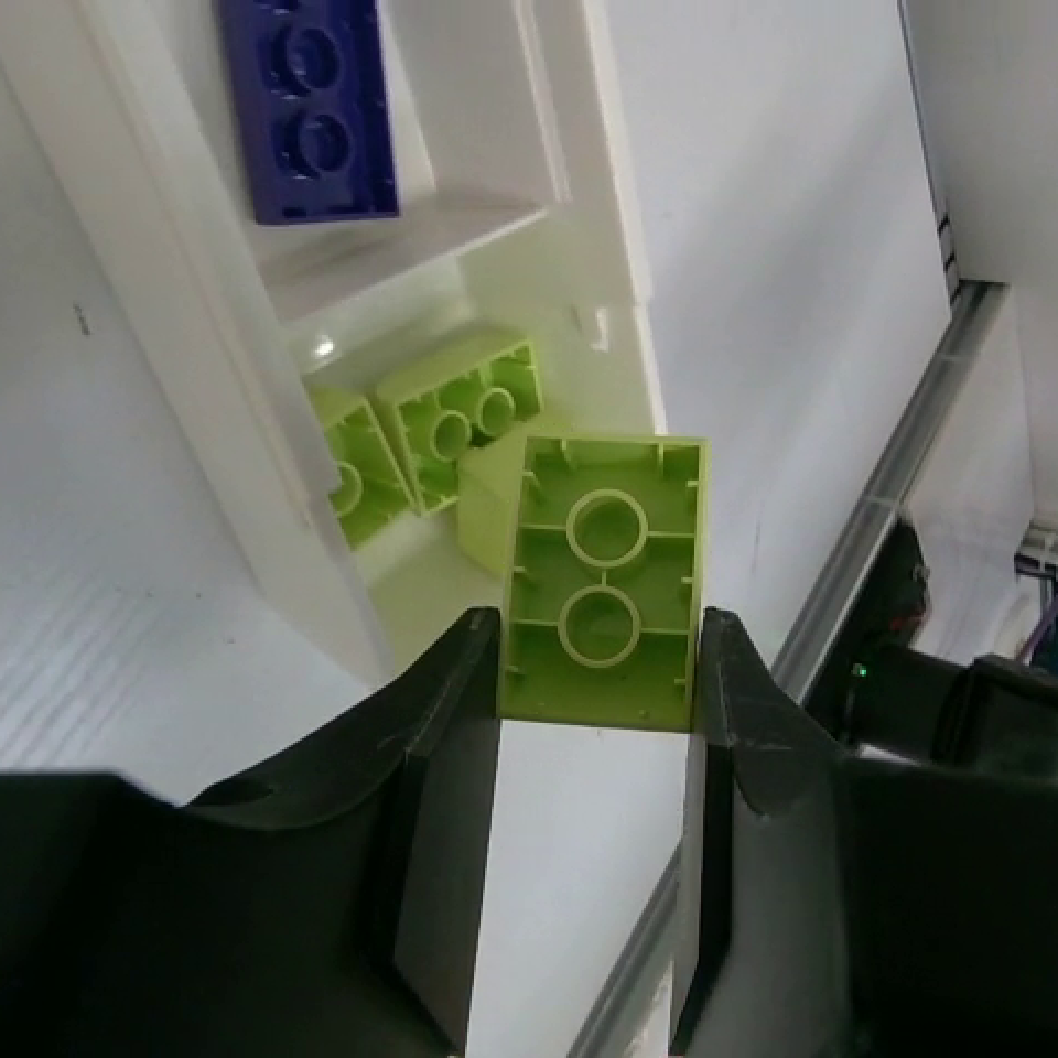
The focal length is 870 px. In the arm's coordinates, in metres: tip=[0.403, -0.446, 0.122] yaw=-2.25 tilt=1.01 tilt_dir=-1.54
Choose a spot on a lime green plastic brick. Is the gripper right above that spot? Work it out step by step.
Lime green plastic brick: pixel (602, 552)
Spot straight below the gripper: (571, 633)
Error right in the image ~ 0.003 m
Error up in the image ~ 0.015 m
Image right, in the arm's axes = (cos(yaw), sin(yaw)) = (cos(-2.25), sin(-2.25)) = (-0.628, -0.778)
Image up, in the arm's axes = (-sin(yaw), cos(yaw)) = (0.778, -0.628)
Move = error right * image right + error up * image up = 0.003 * (-0.628, -0.778) + 0.015 * (0.778, -0.628) = (0.010, -0.012) m
Goal = tip + move = (0.403, -0.446) + (0.010, -0.012) = (0.413, -0.458) m
Distance to move = sqrt(0.010**2 + (-0.012)**2) = 0.016 m
Lined up (within 0.02 m)? 0.016 < 0.02, so yes
